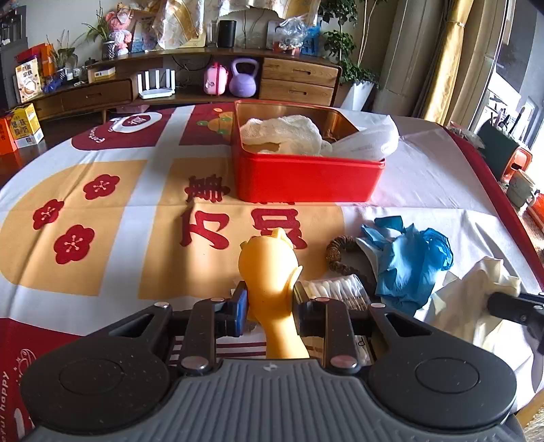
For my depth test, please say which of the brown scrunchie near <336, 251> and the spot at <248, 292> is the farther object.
the brown scrunchie near <336, 251>
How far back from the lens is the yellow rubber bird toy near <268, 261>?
13.9 centimetres
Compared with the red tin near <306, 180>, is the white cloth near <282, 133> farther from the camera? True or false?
true
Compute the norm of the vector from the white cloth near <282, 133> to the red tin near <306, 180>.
8.8 centimetres
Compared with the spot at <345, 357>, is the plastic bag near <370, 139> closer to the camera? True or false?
false
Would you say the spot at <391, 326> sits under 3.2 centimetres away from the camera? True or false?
false
